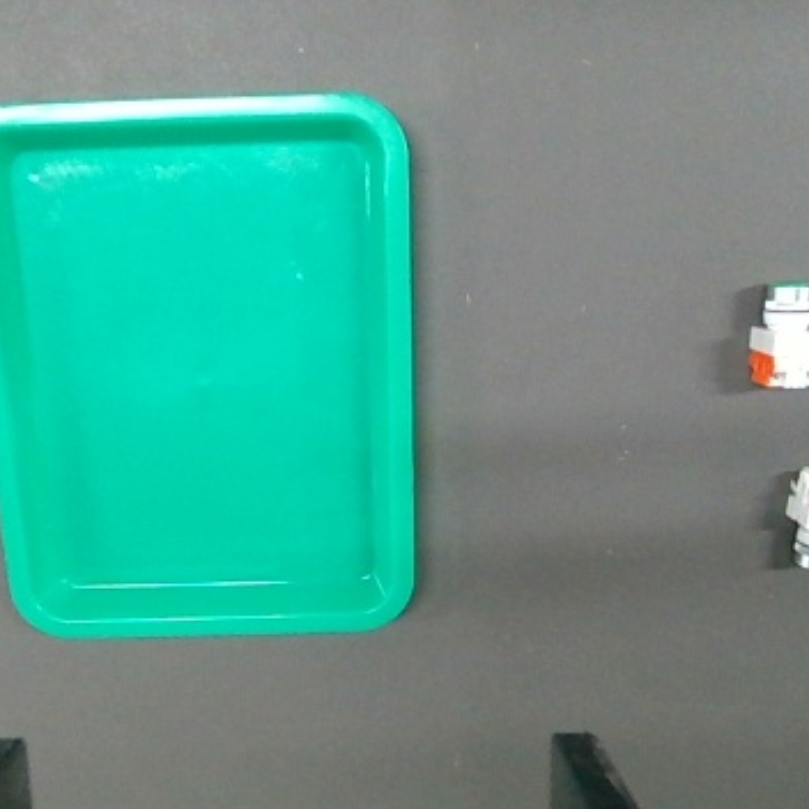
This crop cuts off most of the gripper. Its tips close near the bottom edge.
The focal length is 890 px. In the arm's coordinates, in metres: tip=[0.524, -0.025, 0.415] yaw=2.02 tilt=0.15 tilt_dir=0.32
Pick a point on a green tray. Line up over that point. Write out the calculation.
Green tray: pixel (194, 368)
Going straight down, the gripper lands at: (345, 400)
Gap right in the picture ≈ -0.096 m
Gap up in the picture ≈ 0.023 m
Picture right, in the arm's axes = (cos(yaw), sin(yaw)) = (cos(2.02), sin(2.02)) = (-0.434, 0.901)
Picture up, in the arm's axes = (-sin(yaw), cos(yaw)) = (-0.901, -0.434)
Move = gap right · picture right + gap up · picture up = -0.096 · (-0.434, 0.901) + 0.023 · (-0.901, -0.434) = (0.021, -0.096) m
Goal = tip + move = (0.524, -0.025) + (0.021, -0.096) = (0.545, -0.121) m
Distance to move = √(0.021² + (-0.096)²) = 0.098 m
Already lined up (within 0.02 m)? 0.098 ≥ 0.02, so no
